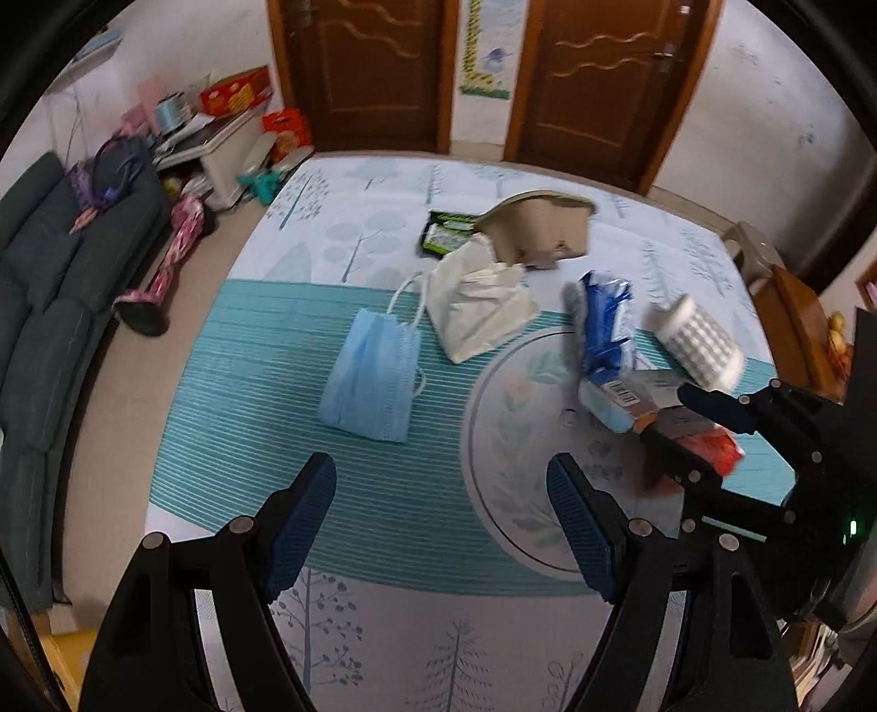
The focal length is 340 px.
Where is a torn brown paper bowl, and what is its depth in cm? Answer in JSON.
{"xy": [543, 230], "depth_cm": 22.9}
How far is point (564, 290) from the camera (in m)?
0.295
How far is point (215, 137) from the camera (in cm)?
97.8
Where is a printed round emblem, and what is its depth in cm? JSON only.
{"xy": [521, 438], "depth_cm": 23.2}
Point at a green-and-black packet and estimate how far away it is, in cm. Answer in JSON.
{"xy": [447, 233], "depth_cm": 29.0}
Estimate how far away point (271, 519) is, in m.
0.076
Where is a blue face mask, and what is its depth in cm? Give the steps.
Location: (373, 375)
Opposite edges: (345, 340), (417, 364)
Apparent span = √((417 - 345)² + (364 - 340)²) = 76 px
Real span ≈ 5.2 cm
Depth = focal length × real span / apparent span = 340 × 5.2 / 76 = 23.3 cm
